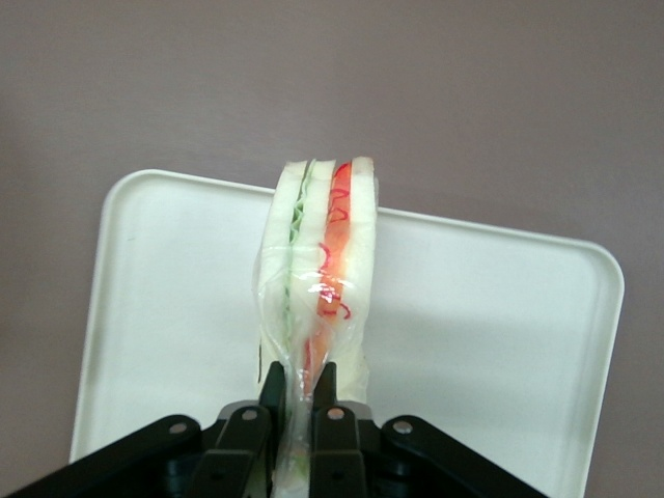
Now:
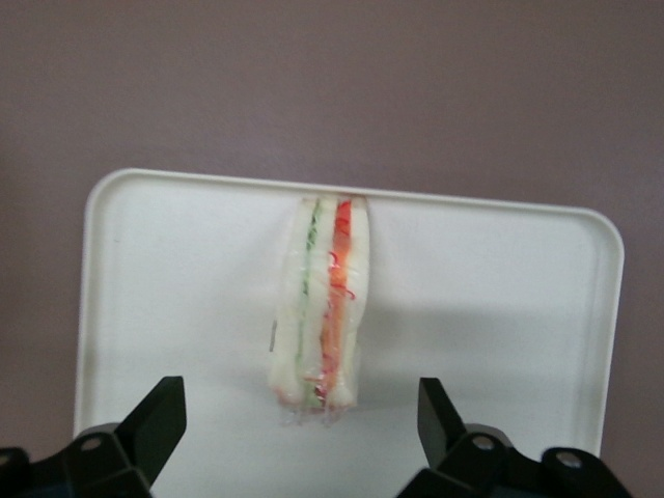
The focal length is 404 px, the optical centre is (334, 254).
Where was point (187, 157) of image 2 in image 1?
[207, 162]
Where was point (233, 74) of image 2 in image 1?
[260, 84]
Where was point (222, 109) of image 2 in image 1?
[246, 118]
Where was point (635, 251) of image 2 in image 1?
[635, 286]
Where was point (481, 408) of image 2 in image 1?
[476, 428]
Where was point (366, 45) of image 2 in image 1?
[391, 66]
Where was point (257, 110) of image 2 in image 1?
[280, 121]
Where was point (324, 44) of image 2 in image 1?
[350, 62]
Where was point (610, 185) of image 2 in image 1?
[615, 220]
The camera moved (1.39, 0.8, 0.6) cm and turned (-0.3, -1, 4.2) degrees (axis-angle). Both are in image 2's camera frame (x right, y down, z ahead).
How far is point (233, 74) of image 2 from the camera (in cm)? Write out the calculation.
Same point in image 1: (260, 84)
Lens distortion: small
Corrected for the turn = (260, 84) rotated by (0.3, 1, -4.2) degrees = (255, 88)
Disparity in x = 255 − 233 = 22 px
Pixels from centre = 255 − 334 = -79 px
Depth = (focal length × move right − pixels from centre × move ahead) ÷ disparity = (404 × 1.39 − (-79) × 0.6) ÷ 22 = (561.56 − (-47.4)) ÷ 22 = 608.96 ÷ 22 = 27.7 cm
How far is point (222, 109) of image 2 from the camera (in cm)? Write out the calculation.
Same point in image 1: (246, 118)
Lens distortion: small
Corrected for the turn = (246, 118) rotated by (0.3, 1, -4.2) degrees = (243, 123)
Disparity in x = 243 − 222 = 21 px
Pixels from centre = 243 − 334 = -91 px
Depth = (focal length × move right − pixels from centre × move ahead) ÷ disparity = (404 × 1.39 − (-91) × 0.6) ÷ 21 = (561.56 − (-54.6)) ÷ 21 = 616.16 ÷ 21 = 29.3 cm
